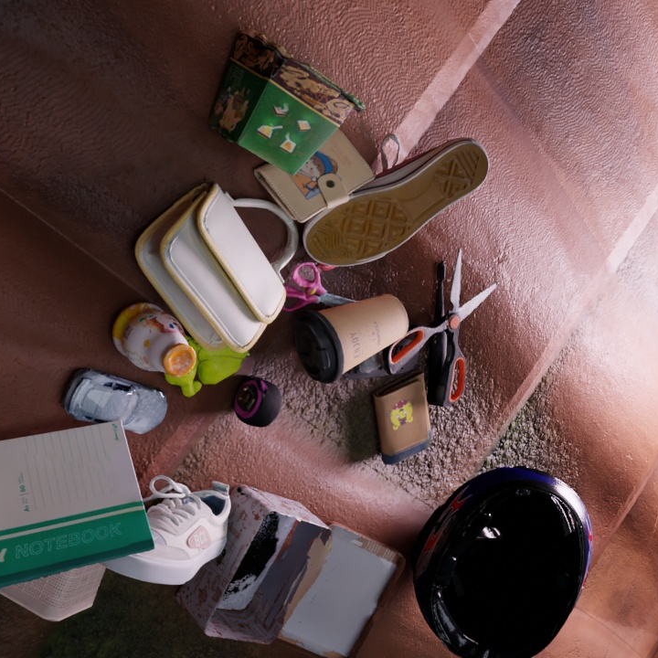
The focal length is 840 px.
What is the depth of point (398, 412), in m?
1.169
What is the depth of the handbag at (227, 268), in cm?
91.0
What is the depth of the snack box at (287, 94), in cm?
86.8
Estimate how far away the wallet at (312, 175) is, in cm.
94.1
